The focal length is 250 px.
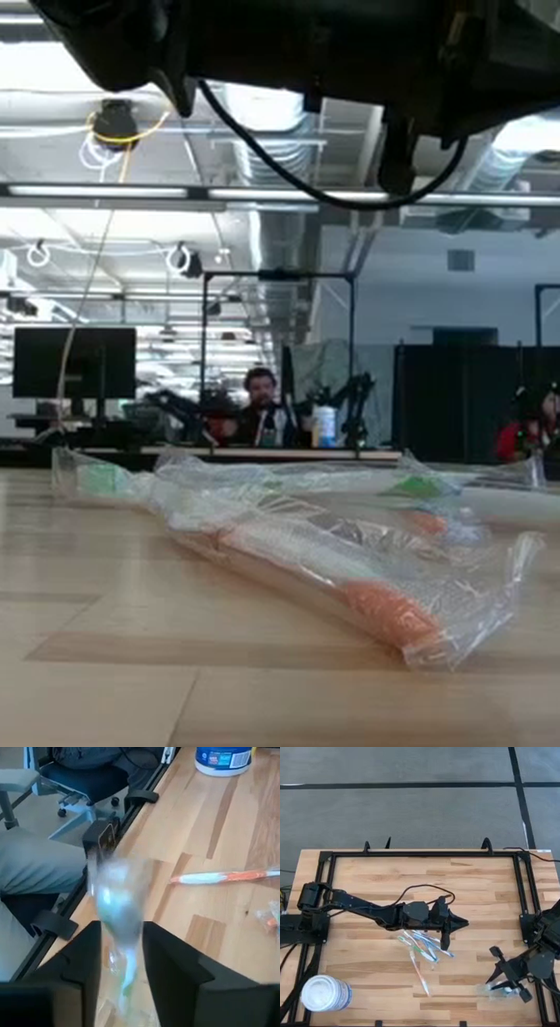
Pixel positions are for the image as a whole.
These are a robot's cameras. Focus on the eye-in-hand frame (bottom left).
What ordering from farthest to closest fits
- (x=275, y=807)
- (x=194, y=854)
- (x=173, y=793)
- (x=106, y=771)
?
(x=106, y=771)
(x=173, y=793)
(x=275, y=807)
(x=194, y=854)

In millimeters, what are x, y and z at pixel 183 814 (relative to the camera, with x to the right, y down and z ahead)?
(73, -126, 457)

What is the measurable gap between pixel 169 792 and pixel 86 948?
1.563 feet

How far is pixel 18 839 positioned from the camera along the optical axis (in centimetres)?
72.4

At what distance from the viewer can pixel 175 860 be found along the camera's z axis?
0.386 meters

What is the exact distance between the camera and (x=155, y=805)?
1.559 feet

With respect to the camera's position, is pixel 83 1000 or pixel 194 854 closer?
pixel 83 1000

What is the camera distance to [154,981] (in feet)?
0.293

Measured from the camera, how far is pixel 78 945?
7.7 centimetres

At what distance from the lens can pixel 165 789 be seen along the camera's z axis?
0.511m

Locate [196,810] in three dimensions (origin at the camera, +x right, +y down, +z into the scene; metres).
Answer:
(0.096, -0.134, 0.462)

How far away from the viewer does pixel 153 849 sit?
0.402 metres

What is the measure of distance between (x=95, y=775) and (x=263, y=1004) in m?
1.332

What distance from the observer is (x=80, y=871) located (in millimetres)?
745

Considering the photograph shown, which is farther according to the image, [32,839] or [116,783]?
[116,783]

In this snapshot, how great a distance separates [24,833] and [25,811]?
56.22 inches

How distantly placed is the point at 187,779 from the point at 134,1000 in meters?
0.437
